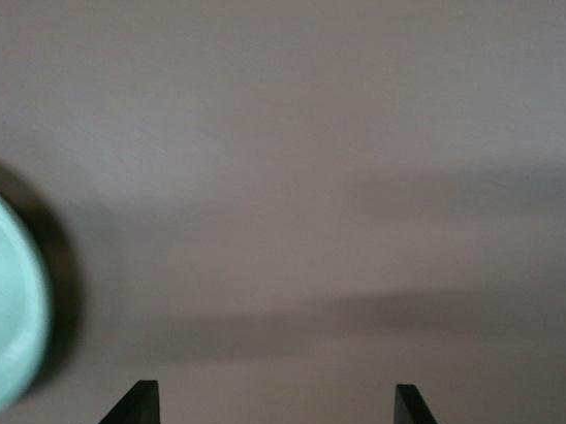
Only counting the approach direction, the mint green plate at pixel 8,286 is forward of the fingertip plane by 117 mm.
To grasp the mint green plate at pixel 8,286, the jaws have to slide left.
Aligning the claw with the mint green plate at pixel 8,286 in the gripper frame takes 196 mm left and 28 mm up.
